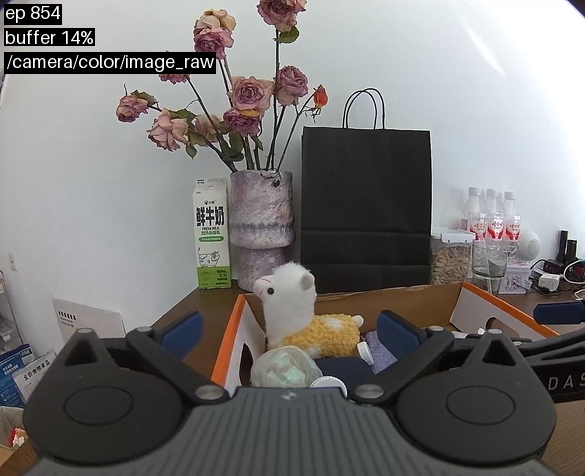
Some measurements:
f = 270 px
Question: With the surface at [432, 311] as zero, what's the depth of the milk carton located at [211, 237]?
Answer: Roughly 19.0 centimeters.

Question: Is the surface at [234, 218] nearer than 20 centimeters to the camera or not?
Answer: No.

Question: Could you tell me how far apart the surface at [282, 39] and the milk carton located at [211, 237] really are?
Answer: I get 39.7 centimeters.

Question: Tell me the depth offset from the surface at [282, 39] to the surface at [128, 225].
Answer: It's 34.6 centimeters farther away.

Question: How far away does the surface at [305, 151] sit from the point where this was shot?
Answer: 49.0 centimeters, roughly.

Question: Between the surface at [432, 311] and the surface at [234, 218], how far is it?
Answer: It's about 38.9 centimeters.

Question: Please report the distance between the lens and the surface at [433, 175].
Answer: I'd say 56.2 centimeters.

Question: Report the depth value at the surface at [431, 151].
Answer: 55.2 centimeters from the camera.

